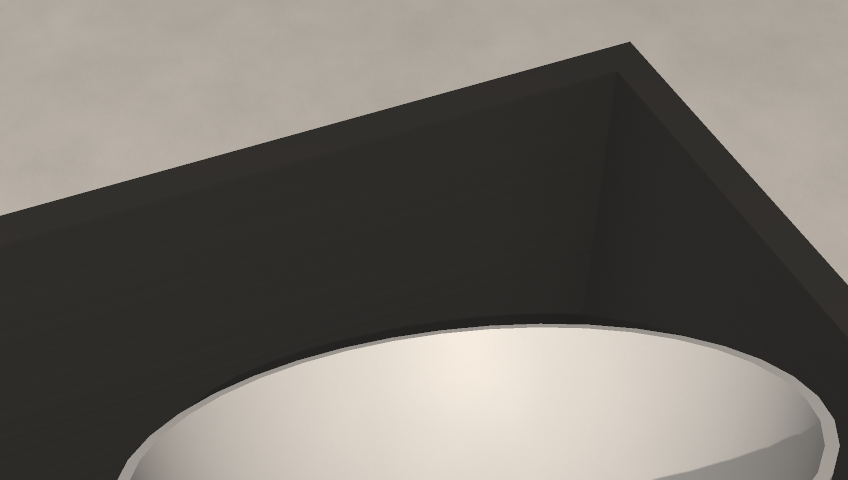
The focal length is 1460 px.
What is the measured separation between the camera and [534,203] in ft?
1.500

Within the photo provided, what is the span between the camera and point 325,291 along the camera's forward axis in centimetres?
44.3

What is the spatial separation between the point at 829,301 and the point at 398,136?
12.6cm

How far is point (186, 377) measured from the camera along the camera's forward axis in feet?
1.450

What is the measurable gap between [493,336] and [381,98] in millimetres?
304

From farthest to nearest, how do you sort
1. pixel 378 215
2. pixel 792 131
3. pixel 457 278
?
1. pixel 792 131
2. pixel 457 278
3. pixel 378 215

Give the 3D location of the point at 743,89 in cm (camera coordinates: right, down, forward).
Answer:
(15.3, -7.2, 69.6)

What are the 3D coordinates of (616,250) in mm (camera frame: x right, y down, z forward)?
(62, 3, 468)

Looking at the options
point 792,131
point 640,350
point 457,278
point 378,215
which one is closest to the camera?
point 640,350

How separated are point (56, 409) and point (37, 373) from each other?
0.71 inches

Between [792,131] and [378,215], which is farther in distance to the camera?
[792,131]

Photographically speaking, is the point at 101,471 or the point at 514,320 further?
the point at 514,320

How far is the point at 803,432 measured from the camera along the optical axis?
0.327 meters

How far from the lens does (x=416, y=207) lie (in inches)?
17.12

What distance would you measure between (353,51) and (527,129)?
0.960 ft

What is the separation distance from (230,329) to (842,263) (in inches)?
11.65

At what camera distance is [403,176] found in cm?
42.4

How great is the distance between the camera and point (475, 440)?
39.6 cm

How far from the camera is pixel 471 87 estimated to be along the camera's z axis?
1.395ft

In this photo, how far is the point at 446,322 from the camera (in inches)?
18.85

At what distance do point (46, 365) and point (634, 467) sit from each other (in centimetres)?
16.7

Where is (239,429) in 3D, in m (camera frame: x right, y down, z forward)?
(-0.047, 0.049, 0.374)

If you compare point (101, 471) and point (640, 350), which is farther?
point (101, 471)
